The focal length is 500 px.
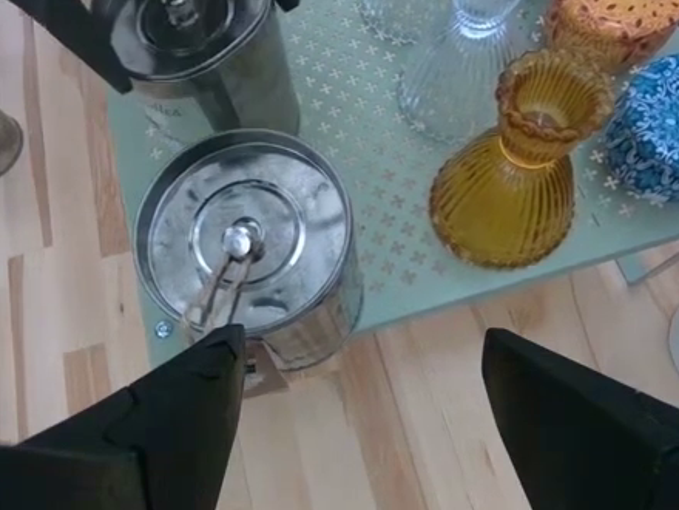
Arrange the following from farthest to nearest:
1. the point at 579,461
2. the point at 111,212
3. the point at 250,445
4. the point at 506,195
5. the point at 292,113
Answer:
the point at 111,212, the point at 250,445, the point at 292,113, the point at 506,195, the point at 579,461

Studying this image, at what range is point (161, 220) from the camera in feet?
0.553

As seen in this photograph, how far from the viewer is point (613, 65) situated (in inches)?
9.92

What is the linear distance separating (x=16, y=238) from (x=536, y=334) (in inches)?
17.58

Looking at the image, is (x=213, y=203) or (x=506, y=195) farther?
(x=506, y=195)

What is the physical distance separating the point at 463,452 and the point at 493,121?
0.229m

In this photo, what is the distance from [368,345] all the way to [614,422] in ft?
1.047

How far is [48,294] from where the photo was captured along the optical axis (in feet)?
1.371

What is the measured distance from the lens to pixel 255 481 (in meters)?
0.361

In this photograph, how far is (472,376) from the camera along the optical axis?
371 millimetres

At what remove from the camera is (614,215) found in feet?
0.800

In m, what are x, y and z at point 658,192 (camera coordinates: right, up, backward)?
(0.143, 0.028, -0.231)

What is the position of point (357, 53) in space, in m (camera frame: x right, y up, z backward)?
(0.010, 0.115, -0.288)

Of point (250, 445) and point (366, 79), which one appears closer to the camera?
point (366, 79)

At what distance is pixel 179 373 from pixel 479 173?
170 millimetres

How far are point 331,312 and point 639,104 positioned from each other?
0.530ft

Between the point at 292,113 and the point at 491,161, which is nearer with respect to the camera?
the point at 491,161

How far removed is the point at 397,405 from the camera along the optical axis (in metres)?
0.369

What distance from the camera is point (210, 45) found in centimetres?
18.8

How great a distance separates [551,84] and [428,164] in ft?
0.317

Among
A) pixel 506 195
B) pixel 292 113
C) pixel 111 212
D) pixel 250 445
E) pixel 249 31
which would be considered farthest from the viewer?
pixel 111 212

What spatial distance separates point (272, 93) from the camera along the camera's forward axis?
223mm

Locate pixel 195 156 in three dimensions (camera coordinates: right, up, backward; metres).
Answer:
(-0.050, 0.034, -0.174)
